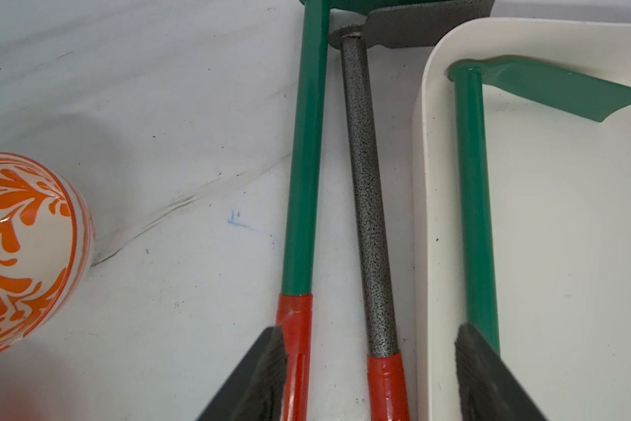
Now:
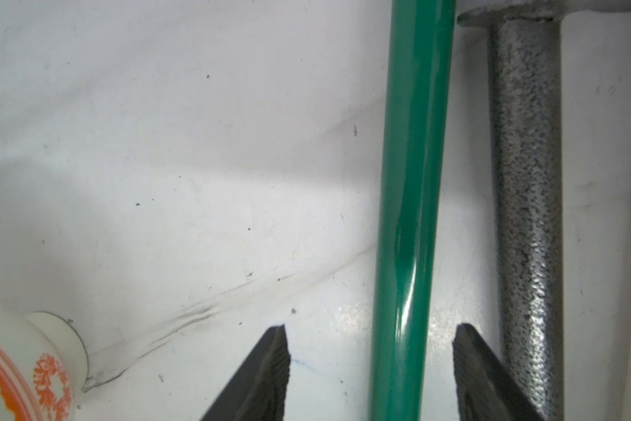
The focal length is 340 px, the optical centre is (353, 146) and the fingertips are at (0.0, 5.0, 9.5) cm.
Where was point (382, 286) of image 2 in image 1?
[295, 171]
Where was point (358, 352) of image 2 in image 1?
[282, 215]
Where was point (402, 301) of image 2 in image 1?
[305, 177]
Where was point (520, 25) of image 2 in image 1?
[349, 39]
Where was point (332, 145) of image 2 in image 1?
[272, 102]
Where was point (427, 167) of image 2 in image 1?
[316, 110]
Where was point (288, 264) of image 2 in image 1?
[244, 166]
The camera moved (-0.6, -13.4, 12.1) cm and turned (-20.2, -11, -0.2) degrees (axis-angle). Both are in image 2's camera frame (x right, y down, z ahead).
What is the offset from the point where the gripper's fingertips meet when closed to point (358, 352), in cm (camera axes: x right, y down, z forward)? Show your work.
Match in image 1: (282, 215)
Lens distortion: small
With the camera's turn undone = (282, 215) rotated by (20.2, 11, 0.2) degrees = (349, 93)
Shift in y = 93 − 352 = -259 px
Pixels from centre = 93 − 146 = -53 px
Depth = (focal length × move down − pixels from centre × move ahead) / shift = (340 × (-13.4) − (-53) × 12.1) / (-259) = (-4556 − (-641.3)) / (-259) = -3914.7 / (-259) = 15.1 cm
Right of the camera ≈ 0.2 cm
Down from the camera ≈ 8.6 cm
Offset = (right, down, depth) − fingertips = (0.2, 8.6, 15.1) − (0.0, 5.0, 9.5) = (0.2, 3.6, 5.6) cm
If I closed now, would that point be between the fingertips? no
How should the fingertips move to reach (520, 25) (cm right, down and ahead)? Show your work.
Match in image 1: (349, 39)
Lens distortion: small, but non-square pixels can throw off triangulation
Estimated depth ≈ 10.3 cm
Right of the camera ≈ 5.1 cm
Down from the camera ≈ -3.4 cm
Offset = (right, down, depth) − fingertips = (5.1, -3.4, 10.3) − (0.0, 5.0, 9.5) = (5.1, -8.4, 0.8) cm
If I closed now, would that point be between the fingertips? no
